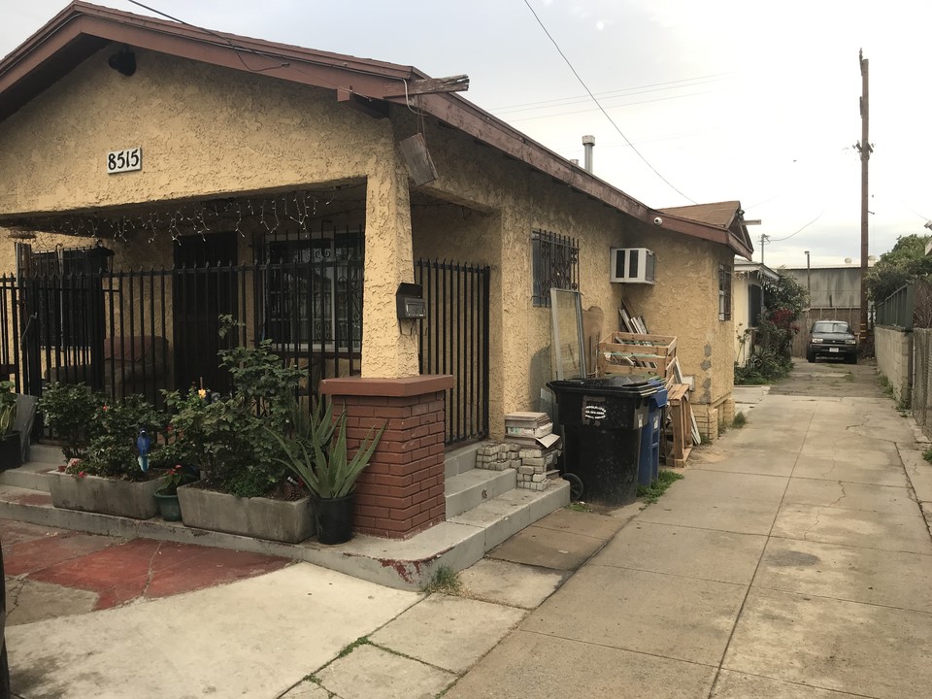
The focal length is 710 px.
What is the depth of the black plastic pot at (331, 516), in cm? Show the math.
Endpoints: (333, 498), (333, 545)
Real size ≈ 32.5 cm
Size in the image = 545 − 498 = 47 px
Depth = focal length × real size / size in the image = 710 × 32.5 / 47 = 491.0 cm
